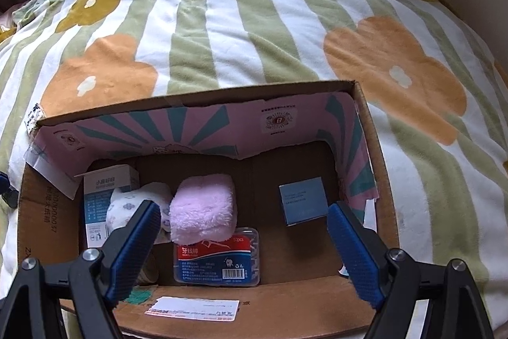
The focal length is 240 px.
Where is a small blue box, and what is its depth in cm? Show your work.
Pixel: (301, 201)
Endpoints: (299, 181), (308, 221)
Span in pixels = √((308 − 299)² + (221 − 181)²) = 41 px
True span ≈ 3.4 cm
Distance from the camera = focal length × true span ÷ span in pixels = 240 × 3.4 ÷ 41 = 19.9 cm
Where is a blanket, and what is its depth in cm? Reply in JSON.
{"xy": [281, 29], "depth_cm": 37.6}
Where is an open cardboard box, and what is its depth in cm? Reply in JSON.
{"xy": [45, 226], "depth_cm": 18.3}
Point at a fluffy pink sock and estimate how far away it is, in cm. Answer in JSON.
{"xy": [203, 213], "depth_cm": 17.2}
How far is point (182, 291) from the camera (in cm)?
17.8
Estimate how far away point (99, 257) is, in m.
0.068
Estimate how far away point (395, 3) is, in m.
0.398
